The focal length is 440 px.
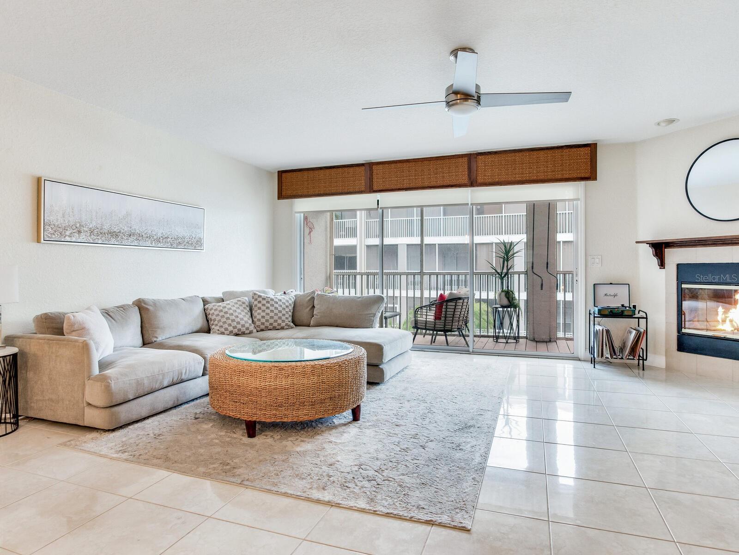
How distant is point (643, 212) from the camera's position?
4883mm

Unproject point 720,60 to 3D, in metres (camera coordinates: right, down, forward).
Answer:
(2.37, -1.46, 2.99)

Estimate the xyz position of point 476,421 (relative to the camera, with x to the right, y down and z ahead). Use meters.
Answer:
(0.75, 1.00, 3.10)

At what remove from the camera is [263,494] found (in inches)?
82.8

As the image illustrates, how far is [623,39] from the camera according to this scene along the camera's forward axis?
2719 mm

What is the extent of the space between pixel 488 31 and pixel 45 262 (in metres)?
3.62

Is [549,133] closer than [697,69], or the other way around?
[697,69]

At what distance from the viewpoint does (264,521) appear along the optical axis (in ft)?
6.17

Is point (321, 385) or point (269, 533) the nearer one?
point (269, 533)

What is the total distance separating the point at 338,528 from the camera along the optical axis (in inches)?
71.9

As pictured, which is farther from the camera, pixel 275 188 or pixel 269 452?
pixel 275 188

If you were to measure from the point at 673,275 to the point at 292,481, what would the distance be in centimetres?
445

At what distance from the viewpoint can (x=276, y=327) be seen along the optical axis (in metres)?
4.88

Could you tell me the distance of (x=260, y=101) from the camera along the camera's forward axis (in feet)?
12.3

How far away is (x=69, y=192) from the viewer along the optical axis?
3639 millimetres

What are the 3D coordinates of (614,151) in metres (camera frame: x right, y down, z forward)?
(2.76, -1.41, 5.00)

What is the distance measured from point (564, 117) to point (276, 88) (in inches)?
104

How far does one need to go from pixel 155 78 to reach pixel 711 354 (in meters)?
5.51

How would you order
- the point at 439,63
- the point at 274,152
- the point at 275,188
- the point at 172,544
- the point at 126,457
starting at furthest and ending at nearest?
1. the point at 275,188
2. the point at 274,152
3. the point at 439,63
4. the point at 126,457
5. the point at 172,544

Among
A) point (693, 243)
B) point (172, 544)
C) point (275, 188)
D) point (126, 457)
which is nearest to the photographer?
point (172, 544)

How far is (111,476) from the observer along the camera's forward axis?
2.28 meters

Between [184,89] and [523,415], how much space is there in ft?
11.8

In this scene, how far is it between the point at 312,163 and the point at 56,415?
4.07 metres
